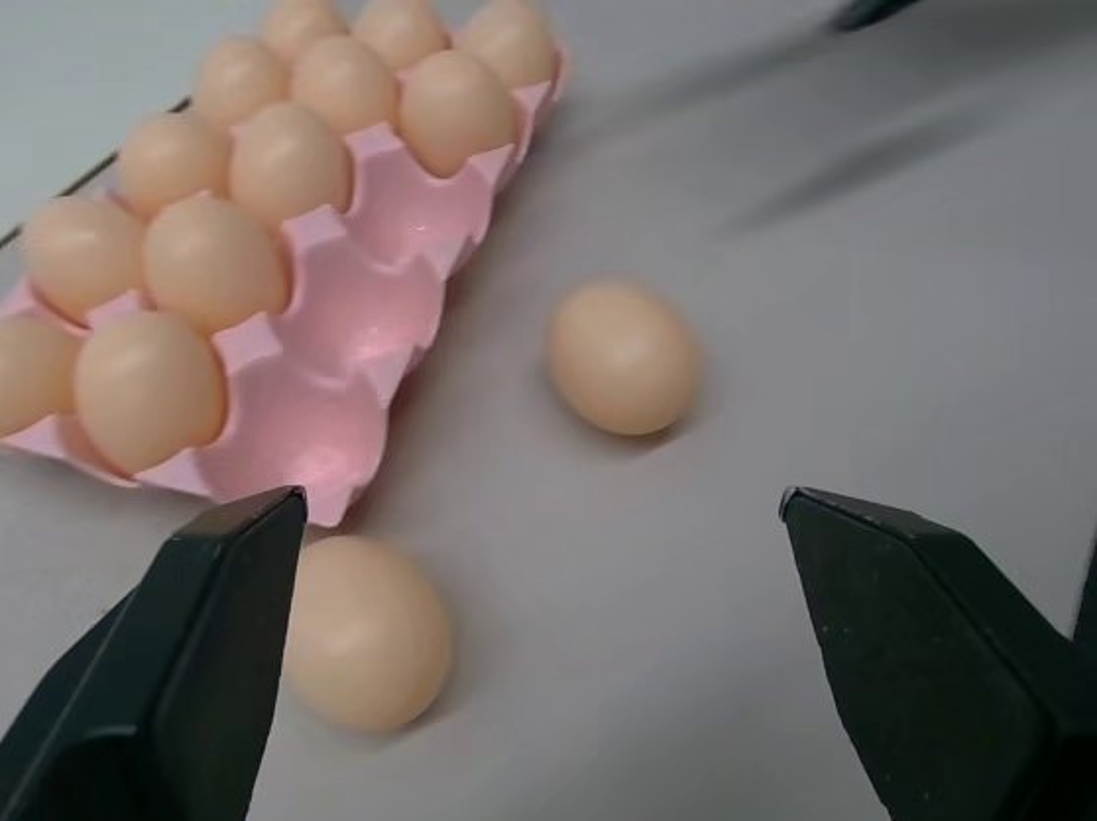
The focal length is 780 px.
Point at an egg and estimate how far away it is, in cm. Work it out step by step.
Pixel: (368, 653)
Opposite edges: (358, 731), (384, 544)
Apparent size = √((384 − 358)² + (731 − 544)²) = 189 px
Actual size ≈ 4.1 cm
Distance from the camera = focal length × actual size / apparent size = 780 × 4.1 / 189 = 16.9 cm
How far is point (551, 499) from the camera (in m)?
0.209
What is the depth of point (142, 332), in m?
0.201
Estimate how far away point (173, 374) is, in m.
0.200
